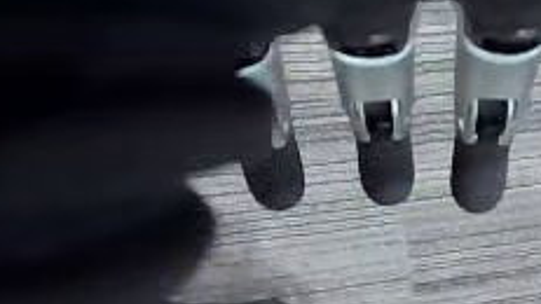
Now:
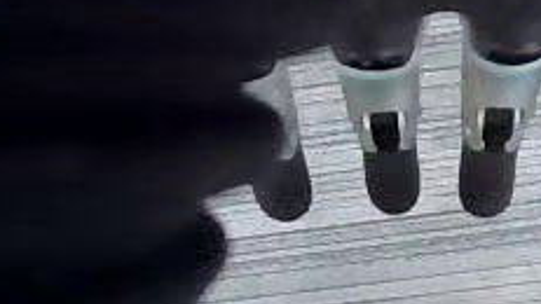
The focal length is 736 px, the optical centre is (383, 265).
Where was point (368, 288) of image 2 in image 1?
hidden
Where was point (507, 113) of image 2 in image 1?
on the gripper
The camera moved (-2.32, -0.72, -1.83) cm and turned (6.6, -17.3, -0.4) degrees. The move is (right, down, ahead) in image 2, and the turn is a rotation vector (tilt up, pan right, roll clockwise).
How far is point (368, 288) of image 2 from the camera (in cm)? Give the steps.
In image 1: hidden, so can't triangulate
Depth: about 57.1 cm
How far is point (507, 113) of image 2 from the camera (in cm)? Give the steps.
In image 1: it moves with the camera, so can't triangulate
Depth: about 18.0 cm
